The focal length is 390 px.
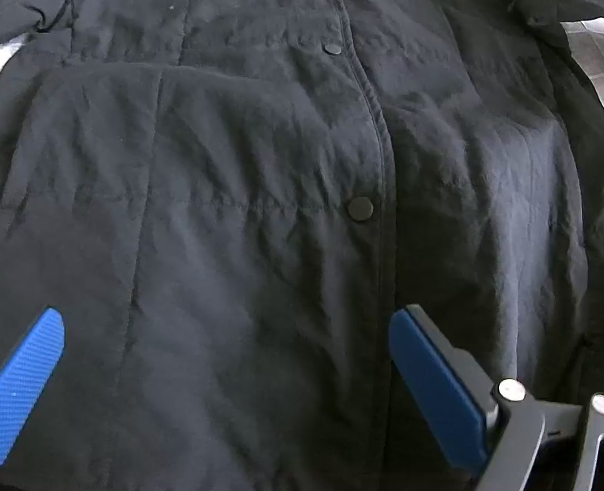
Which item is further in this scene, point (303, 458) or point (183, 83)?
point (183, 83)

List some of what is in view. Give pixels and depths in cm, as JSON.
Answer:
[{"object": "large dark navy quilted coat", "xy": [241, 153], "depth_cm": 23.5}]

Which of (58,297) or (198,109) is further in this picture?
(198,109)

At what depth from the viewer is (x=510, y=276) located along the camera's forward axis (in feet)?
0.609

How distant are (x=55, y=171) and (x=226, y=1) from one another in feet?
0.757

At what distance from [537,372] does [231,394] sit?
198mm

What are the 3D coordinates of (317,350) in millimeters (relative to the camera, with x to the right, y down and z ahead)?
(9, 57, 205)

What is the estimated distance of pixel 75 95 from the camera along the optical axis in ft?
0.768

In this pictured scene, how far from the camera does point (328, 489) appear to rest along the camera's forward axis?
17.8 cm

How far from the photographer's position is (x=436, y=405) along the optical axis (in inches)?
3.56

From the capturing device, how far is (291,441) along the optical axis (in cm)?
18.7

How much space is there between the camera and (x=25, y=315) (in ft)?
0.580

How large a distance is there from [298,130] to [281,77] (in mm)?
61

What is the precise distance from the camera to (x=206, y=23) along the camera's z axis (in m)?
0.298

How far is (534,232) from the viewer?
242 mm

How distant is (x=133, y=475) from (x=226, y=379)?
0.072 meters

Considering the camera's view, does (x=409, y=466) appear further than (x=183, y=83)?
No

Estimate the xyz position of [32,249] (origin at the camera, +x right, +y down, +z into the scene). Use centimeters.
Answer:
(-15.9, 0.6, 19.2)
